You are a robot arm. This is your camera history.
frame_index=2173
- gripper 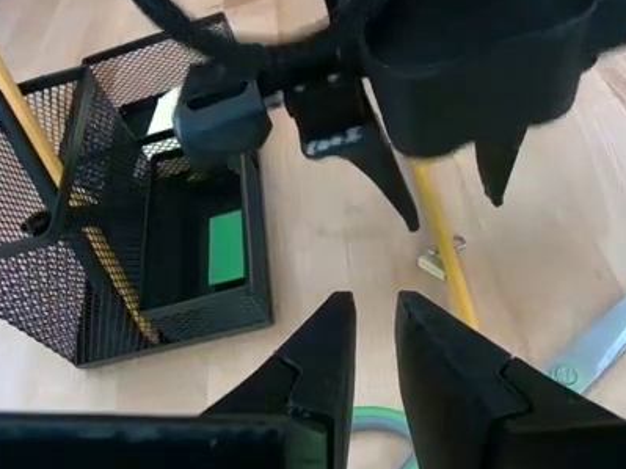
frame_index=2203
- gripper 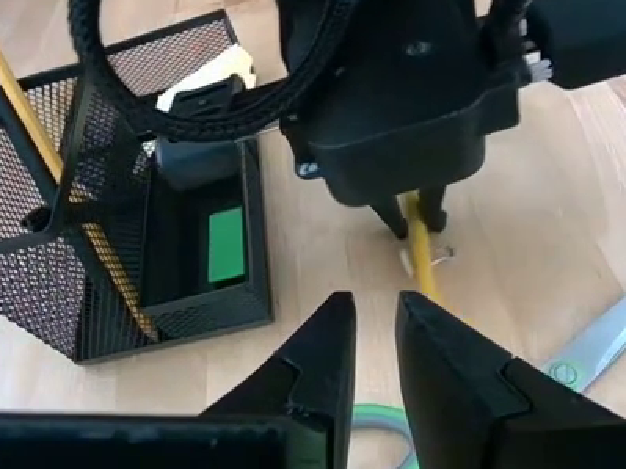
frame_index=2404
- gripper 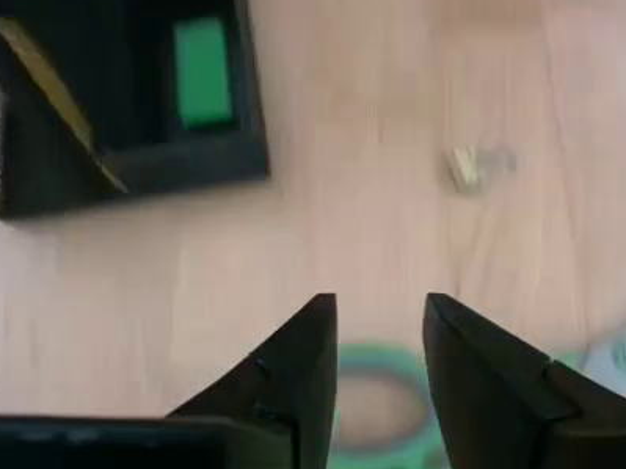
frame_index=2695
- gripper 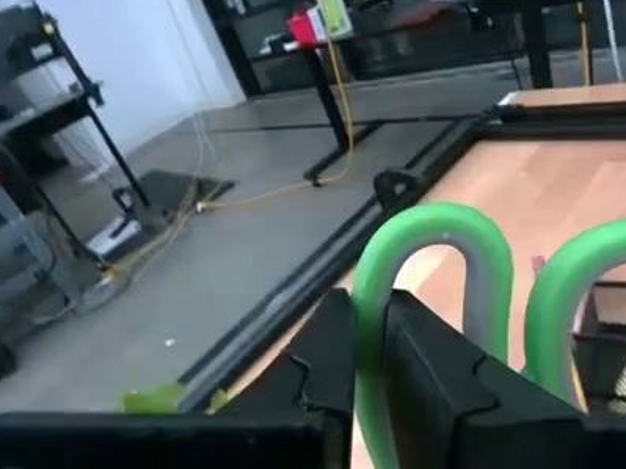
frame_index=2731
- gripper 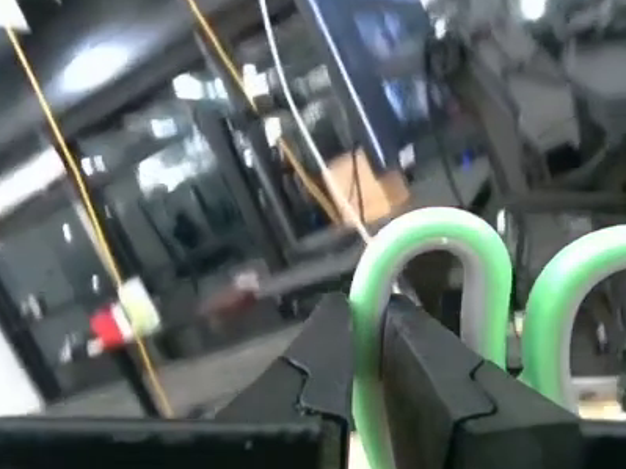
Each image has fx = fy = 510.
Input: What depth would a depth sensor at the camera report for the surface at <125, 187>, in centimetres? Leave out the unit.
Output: 370.0
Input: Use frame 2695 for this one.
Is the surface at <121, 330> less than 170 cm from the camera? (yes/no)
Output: no
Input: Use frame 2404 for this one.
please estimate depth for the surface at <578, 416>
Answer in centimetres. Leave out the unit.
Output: 5.8
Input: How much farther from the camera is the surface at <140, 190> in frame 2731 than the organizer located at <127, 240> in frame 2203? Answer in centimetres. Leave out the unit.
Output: 344.2
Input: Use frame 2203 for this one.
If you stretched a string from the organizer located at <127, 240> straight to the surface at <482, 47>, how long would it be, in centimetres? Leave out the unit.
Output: 16.7
